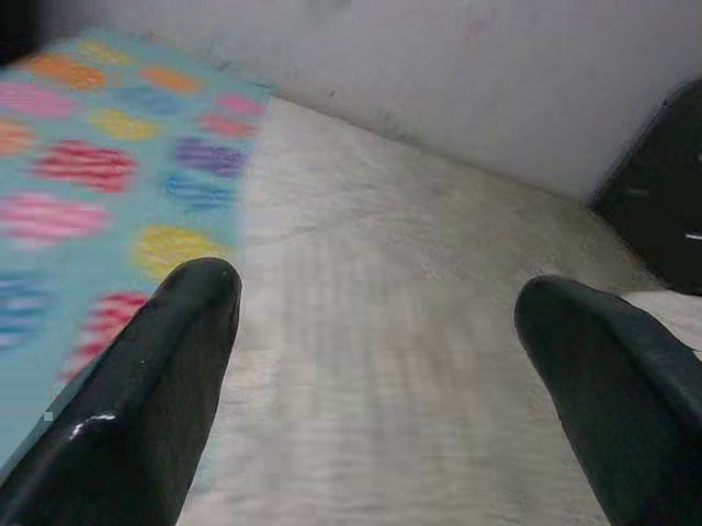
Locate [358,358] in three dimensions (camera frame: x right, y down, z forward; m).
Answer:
(0.002, 0.134, 0.617)

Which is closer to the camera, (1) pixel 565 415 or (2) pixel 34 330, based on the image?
(1) pixel 565 415

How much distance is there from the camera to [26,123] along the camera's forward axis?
29.20 inches

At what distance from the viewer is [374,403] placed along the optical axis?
568 mm

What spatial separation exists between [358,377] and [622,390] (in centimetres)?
54.1

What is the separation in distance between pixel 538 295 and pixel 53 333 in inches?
20.69

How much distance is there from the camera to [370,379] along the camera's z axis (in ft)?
1.956

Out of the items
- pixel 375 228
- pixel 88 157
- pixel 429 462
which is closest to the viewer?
pixel 429 462

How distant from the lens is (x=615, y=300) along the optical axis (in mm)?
82

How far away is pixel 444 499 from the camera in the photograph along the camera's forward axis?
19.64 inches

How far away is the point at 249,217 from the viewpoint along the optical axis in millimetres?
785

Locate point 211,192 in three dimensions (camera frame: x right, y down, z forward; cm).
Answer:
(-26.1, -12.6, 80.0)

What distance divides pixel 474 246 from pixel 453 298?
25.8 centimetres

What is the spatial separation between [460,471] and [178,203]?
58.2 centimetres

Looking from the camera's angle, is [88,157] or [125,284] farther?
[88,157]

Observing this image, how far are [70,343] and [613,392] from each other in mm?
532

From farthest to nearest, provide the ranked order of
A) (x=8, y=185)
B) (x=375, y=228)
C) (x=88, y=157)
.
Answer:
1. (x=375, y=228)
2. (x=88, y=157)
3. (x=8, y=185)

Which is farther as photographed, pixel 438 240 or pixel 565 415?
pixel 438 240

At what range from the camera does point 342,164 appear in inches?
44.32

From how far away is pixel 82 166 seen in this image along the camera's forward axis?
714mm

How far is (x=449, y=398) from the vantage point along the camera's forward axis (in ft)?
2.046

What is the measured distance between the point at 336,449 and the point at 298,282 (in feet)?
0.911

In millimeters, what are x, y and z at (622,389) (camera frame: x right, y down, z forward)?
(42, 20, 70)
